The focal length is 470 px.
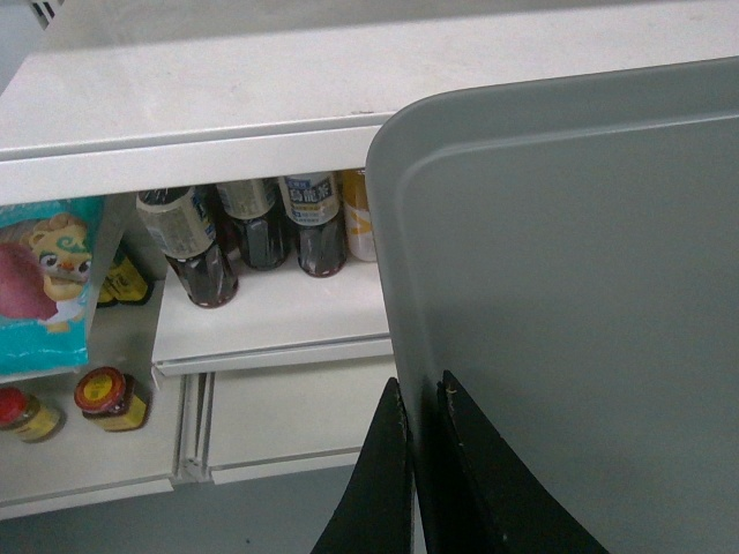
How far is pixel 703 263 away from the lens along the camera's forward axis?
121mm

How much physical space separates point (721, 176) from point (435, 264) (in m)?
0.09

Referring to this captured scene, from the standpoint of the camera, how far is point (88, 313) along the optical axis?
0.51m

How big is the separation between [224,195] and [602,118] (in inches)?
18.02

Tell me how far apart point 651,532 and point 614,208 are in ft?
0.27

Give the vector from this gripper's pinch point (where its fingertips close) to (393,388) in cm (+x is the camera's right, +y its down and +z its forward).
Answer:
(-0.5, -0.3, -1.3)

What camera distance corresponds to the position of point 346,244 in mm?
633

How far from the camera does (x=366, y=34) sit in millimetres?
398

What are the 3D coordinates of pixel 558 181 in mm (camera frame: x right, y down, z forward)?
(54, -30, 137)

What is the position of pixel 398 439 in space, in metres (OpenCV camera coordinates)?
(0.004, 0.026, 0.077)

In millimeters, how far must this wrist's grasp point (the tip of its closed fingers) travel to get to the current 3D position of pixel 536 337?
32

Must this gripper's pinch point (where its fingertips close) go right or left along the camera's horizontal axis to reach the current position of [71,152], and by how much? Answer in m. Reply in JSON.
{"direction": "left", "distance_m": 0.218}

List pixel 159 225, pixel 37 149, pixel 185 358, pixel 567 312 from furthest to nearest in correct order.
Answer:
pixel 185 358, pixel 159 225, pixel 37 149, pixel 567 312

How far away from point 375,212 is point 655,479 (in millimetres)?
86

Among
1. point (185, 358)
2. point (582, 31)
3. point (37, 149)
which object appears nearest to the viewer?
point (37, 149)

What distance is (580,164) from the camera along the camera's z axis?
0.14 meters

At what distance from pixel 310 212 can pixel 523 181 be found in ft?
1.35

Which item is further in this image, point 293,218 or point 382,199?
point 293,218

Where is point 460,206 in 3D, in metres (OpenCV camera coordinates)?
(0.025, -0.023, 0.135)

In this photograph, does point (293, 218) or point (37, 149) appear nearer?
point (37, 149)

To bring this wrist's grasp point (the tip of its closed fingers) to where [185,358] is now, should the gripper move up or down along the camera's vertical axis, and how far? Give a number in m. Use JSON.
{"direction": "down", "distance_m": 0.068}

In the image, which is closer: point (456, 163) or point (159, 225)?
point (456, 163)

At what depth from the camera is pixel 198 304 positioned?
1.962 ft

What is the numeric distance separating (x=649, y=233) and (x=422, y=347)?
7.1 cm

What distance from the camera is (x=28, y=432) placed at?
73.2 cm

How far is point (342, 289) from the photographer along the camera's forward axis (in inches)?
24.28

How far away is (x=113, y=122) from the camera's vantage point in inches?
13.07
